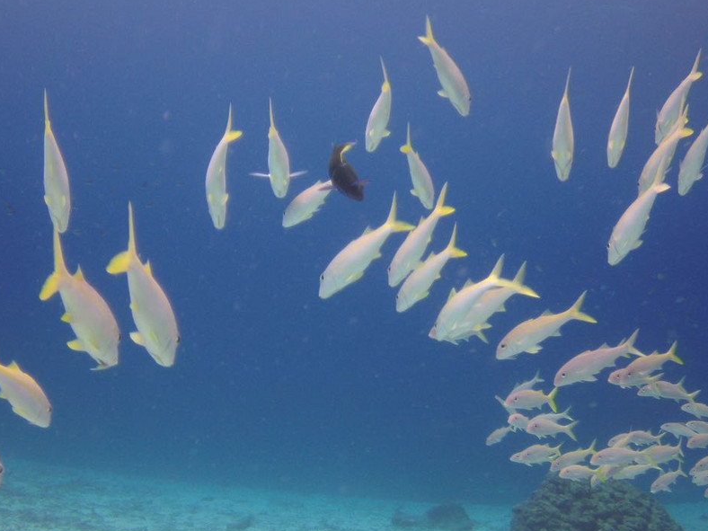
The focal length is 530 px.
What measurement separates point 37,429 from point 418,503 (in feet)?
64.0

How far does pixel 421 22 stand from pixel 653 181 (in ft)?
74.3

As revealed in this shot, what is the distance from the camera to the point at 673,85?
86.6ft

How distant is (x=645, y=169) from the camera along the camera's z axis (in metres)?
5.03

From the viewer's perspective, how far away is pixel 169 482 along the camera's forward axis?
2215cm

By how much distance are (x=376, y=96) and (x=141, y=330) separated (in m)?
33.4

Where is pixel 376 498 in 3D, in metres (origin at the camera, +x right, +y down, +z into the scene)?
(0.95, 10.52, 24.18)

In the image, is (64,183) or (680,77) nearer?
(64,183)

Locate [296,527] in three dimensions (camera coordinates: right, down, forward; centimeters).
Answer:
(-164, 743, 1509)

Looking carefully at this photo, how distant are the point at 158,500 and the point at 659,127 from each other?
17993mm

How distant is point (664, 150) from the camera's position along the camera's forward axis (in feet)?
15.8

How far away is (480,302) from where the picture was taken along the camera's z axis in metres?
4.33

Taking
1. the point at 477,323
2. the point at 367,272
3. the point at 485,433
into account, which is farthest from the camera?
the point at 367,272

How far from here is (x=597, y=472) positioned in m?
7.93

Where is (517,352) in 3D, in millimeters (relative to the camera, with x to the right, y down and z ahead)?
(1507, 804, 4971)

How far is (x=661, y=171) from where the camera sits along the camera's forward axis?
15.5 feet

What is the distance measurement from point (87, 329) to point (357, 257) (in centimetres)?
186

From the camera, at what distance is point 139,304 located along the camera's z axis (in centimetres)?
262

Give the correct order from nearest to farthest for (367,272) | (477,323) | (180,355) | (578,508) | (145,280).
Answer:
1. (145,280)
2. (477,323)
3. (578,508)
4. (367,272)
5. (180,355)

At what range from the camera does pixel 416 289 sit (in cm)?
435

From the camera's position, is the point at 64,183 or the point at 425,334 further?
the point at 425,334

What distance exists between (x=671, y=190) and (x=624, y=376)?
2839 centimetres

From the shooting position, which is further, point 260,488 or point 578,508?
point 260,488
